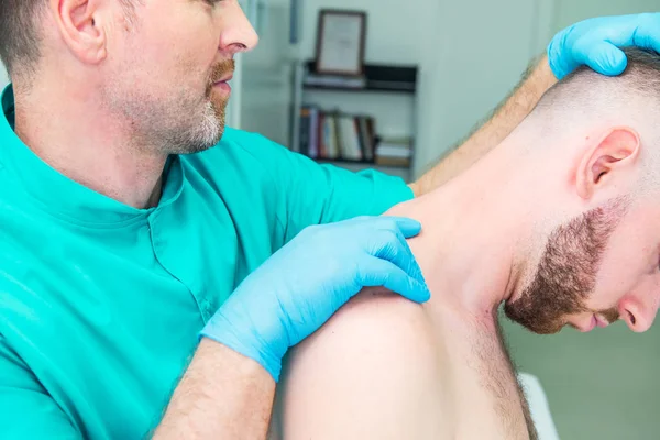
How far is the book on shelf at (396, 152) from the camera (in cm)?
419.1
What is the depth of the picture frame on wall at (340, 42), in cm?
417.6
